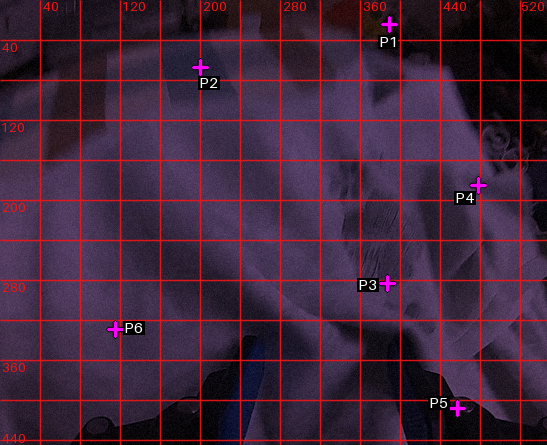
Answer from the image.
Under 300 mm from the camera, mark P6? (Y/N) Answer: Y
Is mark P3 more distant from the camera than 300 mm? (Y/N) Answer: N
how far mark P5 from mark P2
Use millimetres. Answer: 334
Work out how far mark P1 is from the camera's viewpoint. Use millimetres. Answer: 1111
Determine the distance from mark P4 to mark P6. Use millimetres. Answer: 236
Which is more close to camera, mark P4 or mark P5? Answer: mark P5
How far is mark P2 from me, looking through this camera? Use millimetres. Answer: 295
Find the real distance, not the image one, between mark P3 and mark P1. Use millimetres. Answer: 1348
